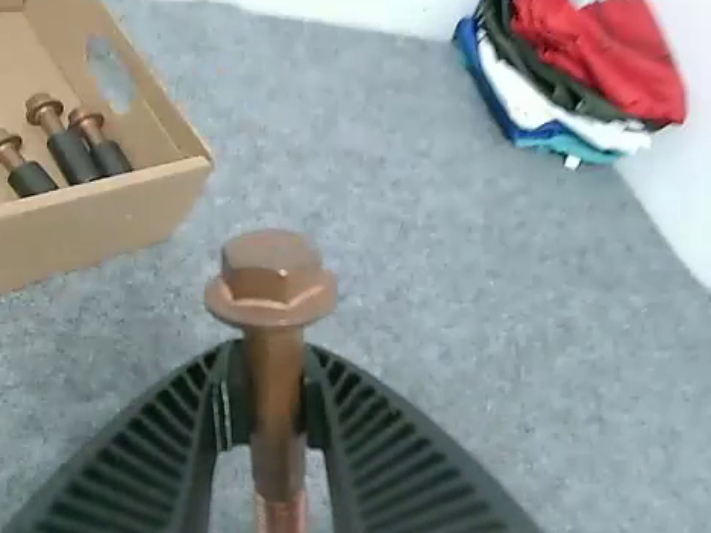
Is the surface at (x=76, y=135) farther from the camera than the copper bolt located at (x=270, y=299)? Answer: yep
How much farther from the camera is the surface at (x=463, y=71) than the surface at (x=162, y=314)? Give it in cm. Answer: approx. 32.1 centimeters
What's the depth of the surface at (x=328, y=418) in this frame? Give it in cm. Answer: approx. 10.6 centimeters
Less than 70 centimeters from the camera: is that where the surface at (x=102, y=217) is? Answer: yep
Is the surface at (x=643, y=180) or is the surface at (x=223, y=368) the farther one from the camera? Answer: the surface at (x=643, y=180)
How far off is the surface at (x=223, y=368) from the surface at (x=162, y=314)? Give it in cm. Answer: approx. 24.5 centimeters
